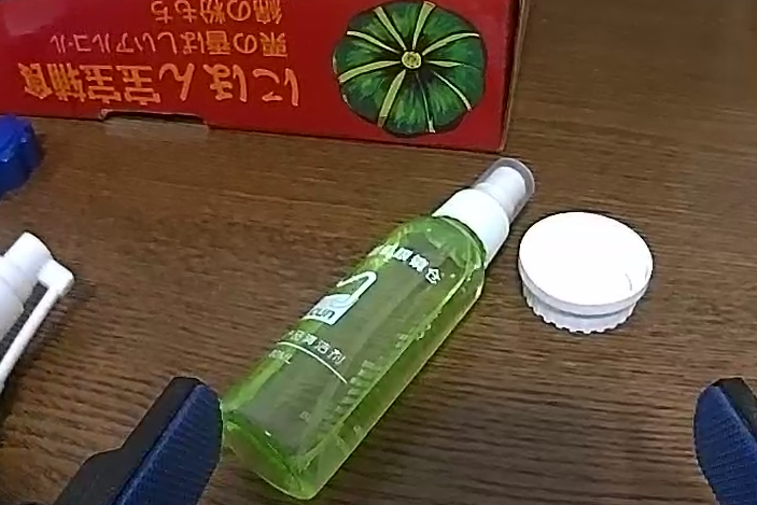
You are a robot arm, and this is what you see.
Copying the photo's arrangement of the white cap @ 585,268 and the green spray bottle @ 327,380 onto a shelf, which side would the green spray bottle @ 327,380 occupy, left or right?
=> Left.
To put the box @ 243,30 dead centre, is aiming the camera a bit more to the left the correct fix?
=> Yes.
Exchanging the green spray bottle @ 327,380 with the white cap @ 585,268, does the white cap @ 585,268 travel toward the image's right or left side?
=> Left.
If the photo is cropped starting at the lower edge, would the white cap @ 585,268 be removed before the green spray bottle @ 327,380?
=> No.
